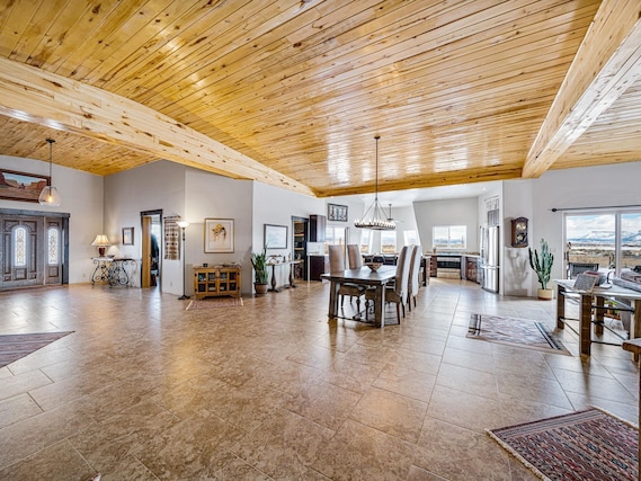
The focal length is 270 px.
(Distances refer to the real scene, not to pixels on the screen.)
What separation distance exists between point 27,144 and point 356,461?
875 cm

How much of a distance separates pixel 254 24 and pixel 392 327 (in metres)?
3.87

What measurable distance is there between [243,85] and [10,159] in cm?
759

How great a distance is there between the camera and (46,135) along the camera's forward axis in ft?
18.4

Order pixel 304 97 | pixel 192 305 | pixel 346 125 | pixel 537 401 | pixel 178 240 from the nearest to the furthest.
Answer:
pixel 537 401
pixel 304 97
pixel 346 125
pixel 192 305
pixel 178 240

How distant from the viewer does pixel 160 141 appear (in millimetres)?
4103

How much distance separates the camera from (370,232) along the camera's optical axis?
1092 cm

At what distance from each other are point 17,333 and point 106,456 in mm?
3508

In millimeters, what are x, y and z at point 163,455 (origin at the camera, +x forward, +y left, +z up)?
(1605, 908, -1250)

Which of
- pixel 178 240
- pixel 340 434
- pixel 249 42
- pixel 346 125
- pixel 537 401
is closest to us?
pixel 340 434

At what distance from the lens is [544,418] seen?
189 cm

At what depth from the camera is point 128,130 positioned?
3.71 m

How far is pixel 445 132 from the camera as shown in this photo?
424cm

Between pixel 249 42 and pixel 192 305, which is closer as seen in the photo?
pixel 249 42

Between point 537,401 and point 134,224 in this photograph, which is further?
point 134,224

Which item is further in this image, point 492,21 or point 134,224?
point 134,224

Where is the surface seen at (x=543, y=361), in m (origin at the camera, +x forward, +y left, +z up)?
(2.80, -2.31, -1.25)

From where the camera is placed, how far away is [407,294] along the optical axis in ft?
14.9

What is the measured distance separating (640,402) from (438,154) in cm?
471

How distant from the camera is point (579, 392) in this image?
222 centimetres

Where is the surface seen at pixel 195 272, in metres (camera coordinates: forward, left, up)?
(5.88, 2.66, -0.67)

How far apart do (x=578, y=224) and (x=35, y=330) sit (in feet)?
31.7

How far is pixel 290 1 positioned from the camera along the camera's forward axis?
2.15 m
